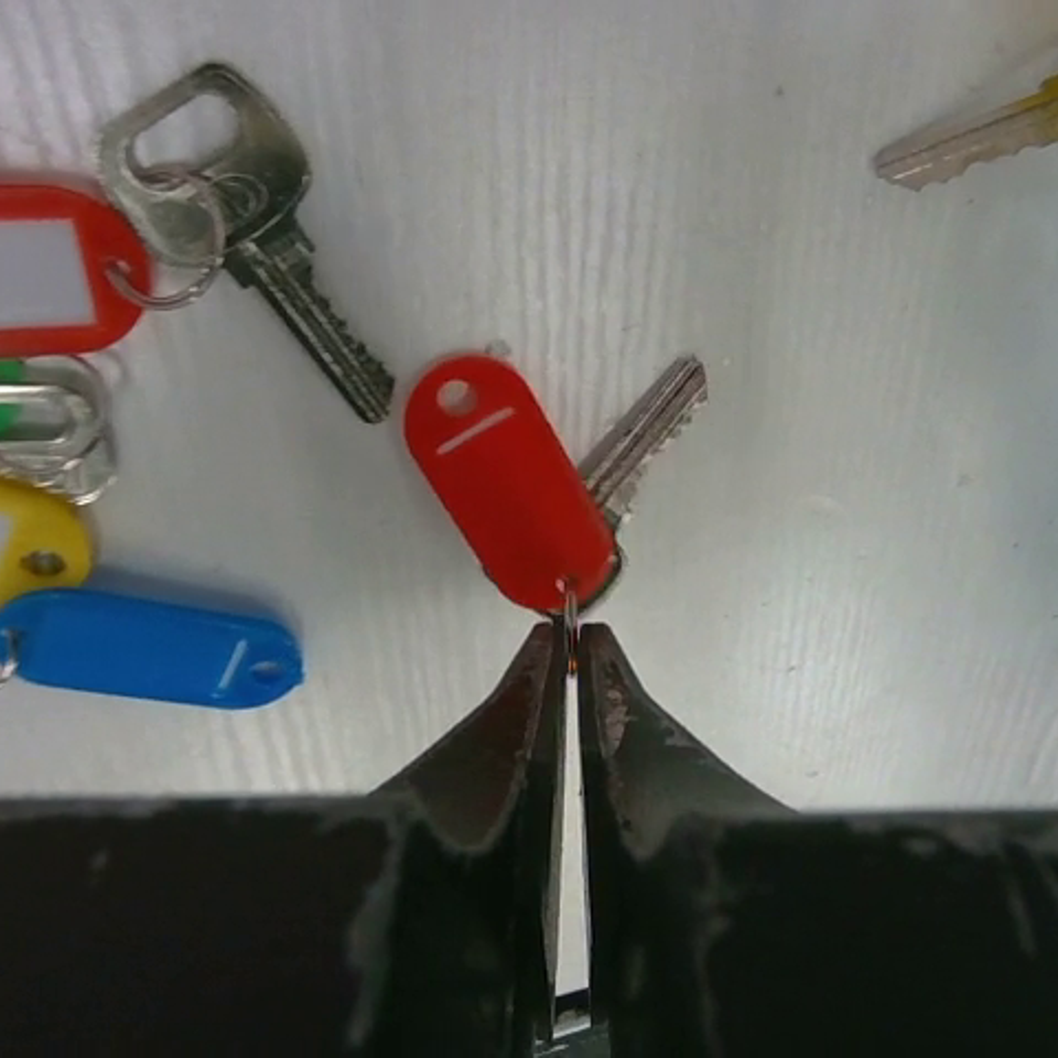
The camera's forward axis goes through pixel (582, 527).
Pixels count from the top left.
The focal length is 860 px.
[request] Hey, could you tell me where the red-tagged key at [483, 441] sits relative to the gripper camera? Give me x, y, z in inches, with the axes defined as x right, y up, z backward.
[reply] (-0.6, 0.5, -5.5)
